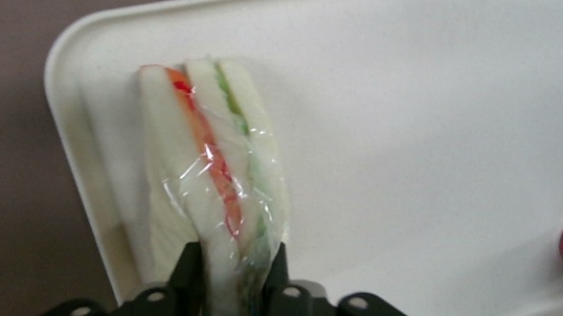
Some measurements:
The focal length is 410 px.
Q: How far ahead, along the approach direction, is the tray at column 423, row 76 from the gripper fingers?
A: approximately 85 millimeters
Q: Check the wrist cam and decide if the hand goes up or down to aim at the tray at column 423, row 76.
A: up
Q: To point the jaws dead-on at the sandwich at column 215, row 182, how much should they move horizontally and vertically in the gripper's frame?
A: 14 millimeters to the left; 36 millimeters up
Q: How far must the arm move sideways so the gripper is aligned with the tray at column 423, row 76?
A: 90 millimeters to the right
